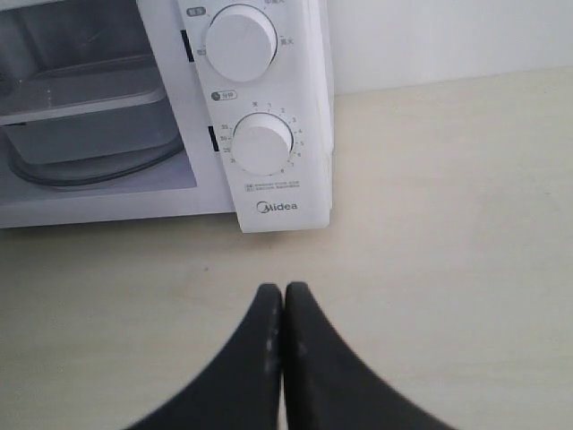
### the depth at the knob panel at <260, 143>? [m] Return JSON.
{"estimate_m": 0.326}

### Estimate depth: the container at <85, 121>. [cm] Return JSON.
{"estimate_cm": 47.3}

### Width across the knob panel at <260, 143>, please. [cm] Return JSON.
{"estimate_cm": 4.4}

